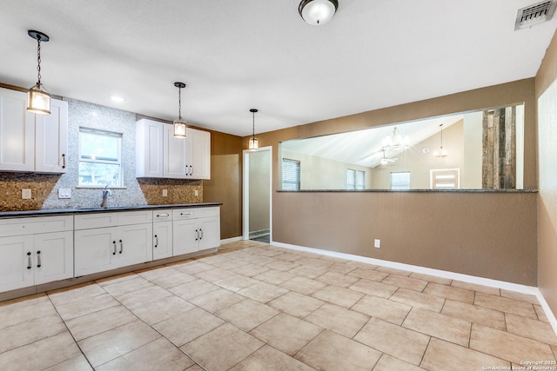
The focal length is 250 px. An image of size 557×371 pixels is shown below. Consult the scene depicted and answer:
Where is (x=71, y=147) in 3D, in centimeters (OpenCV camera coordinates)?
(-291, -54, 358)

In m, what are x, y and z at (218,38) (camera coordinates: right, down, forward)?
(-0.52, -1.25, 2.17)

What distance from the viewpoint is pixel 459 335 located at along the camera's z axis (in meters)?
2.03

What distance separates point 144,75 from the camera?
2.84m

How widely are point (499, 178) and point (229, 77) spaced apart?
149 inches

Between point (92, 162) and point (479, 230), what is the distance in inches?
213

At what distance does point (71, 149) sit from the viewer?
11.7ft

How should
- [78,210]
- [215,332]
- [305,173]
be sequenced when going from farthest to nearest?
1. [305,173]
2. [78,210]
3. [215,332]

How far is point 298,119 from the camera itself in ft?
15.2

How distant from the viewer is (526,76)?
2.84 meters

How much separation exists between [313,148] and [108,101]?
158 inches

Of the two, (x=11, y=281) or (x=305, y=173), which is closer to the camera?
(x=11, y=281)

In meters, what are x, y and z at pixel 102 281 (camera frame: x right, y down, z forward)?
(-2.23, 1.22, 3.23)

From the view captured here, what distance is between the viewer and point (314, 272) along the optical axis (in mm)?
3596

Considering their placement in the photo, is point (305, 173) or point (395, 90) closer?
point (395, 90)

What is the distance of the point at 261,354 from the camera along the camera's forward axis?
5.85 ft

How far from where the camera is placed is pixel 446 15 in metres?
1.89

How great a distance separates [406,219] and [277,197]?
254 cm

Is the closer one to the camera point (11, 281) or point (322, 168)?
point (11, 281)

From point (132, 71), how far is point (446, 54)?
3.19m

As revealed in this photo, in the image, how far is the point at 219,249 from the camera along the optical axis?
4988mm

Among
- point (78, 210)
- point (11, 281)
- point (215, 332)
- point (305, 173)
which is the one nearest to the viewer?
point (215, 332)

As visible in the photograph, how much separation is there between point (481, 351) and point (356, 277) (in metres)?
1.61
